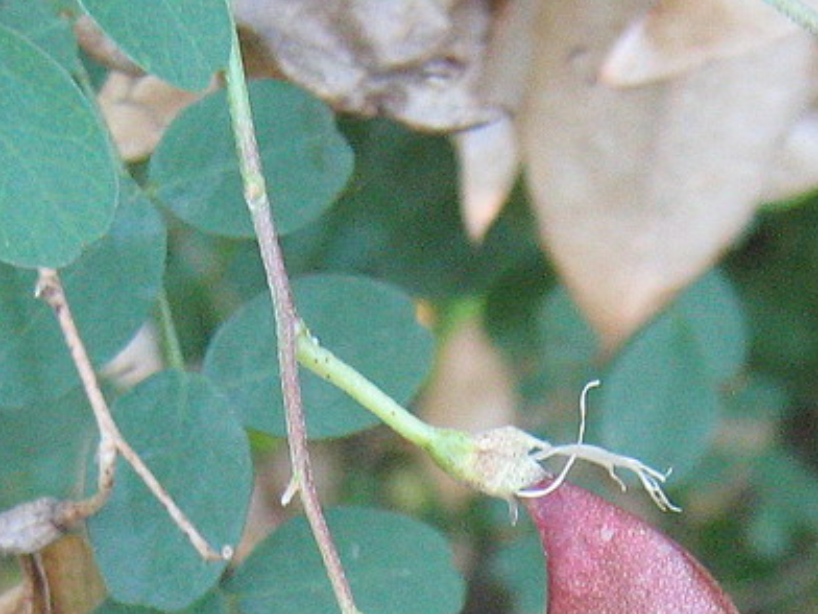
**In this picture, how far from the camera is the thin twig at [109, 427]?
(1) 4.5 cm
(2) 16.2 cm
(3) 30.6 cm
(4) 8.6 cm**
(2) 16.2 cm

